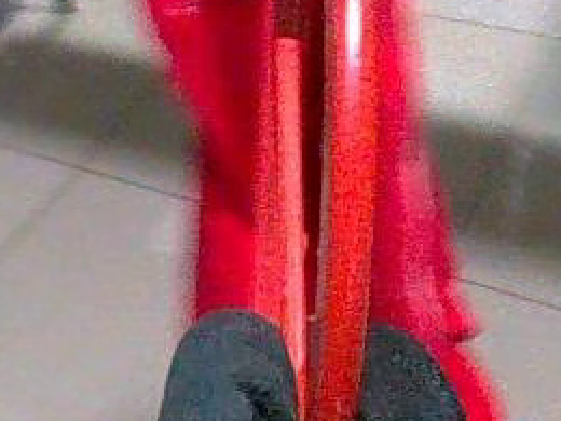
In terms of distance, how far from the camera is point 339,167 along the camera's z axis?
6.9 cm

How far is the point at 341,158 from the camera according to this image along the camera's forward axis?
69 mm

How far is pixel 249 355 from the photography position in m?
0.07

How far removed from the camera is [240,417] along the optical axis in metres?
0.07

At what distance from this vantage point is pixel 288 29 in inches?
5.33

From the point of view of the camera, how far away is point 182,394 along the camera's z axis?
0.07 metres

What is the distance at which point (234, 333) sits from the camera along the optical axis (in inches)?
3.09
